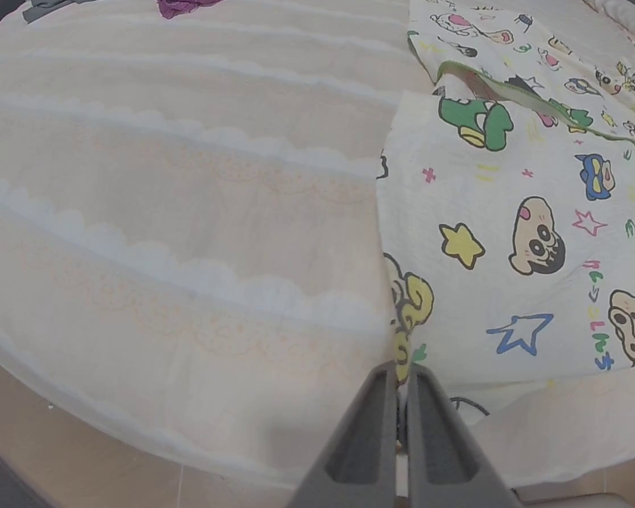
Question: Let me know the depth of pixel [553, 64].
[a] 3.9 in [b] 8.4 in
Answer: [b] 8.4 in

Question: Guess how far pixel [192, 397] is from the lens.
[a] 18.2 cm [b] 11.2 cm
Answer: [b] 11.2 cm

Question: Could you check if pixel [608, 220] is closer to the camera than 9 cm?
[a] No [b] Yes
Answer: [a] No

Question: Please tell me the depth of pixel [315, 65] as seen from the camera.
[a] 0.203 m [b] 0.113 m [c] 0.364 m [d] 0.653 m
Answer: [a] 0.203 m

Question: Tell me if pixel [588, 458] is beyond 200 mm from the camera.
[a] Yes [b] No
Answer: [b] No

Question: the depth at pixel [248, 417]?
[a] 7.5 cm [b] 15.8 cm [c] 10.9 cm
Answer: [c] 10.9 cm

